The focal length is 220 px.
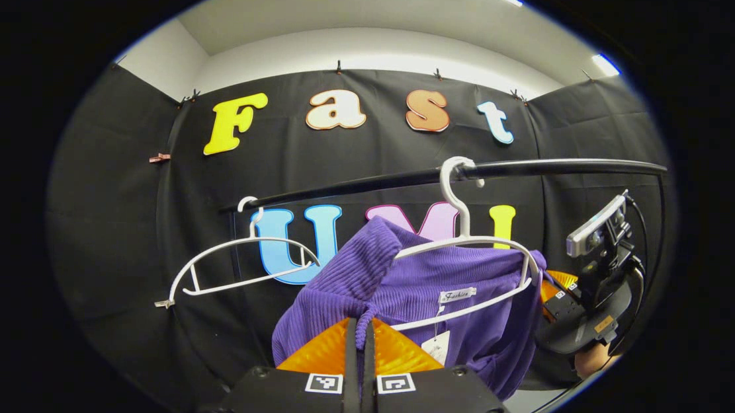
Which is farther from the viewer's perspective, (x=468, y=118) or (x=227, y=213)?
(x=468, y=118)

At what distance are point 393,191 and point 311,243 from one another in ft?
1.18

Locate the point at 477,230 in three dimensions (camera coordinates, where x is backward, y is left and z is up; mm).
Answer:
(-761, -441, -103)

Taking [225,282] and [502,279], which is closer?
[502,279]

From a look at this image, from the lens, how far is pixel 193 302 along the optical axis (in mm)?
606

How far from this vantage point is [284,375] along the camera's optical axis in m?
0.05

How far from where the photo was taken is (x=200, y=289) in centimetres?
63.2

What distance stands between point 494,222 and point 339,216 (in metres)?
0.64

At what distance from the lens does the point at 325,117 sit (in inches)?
29.91

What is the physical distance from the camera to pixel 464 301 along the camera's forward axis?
18.9 centimetres

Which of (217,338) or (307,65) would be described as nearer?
(217,338)

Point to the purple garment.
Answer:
[399,291]

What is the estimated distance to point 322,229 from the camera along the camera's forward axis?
27.99 inches

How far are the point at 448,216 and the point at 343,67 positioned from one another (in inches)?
36.26

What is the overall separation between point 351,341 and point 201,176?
35.70 inches

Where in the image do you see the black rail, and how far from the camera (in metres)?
(532,168), 0.166 metres

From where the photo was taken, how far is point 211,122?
68.4 centimetres

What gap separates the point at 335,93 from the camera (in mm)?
777

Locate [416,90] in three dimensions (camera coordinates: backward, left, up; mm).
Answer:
(-822, -228, 614)
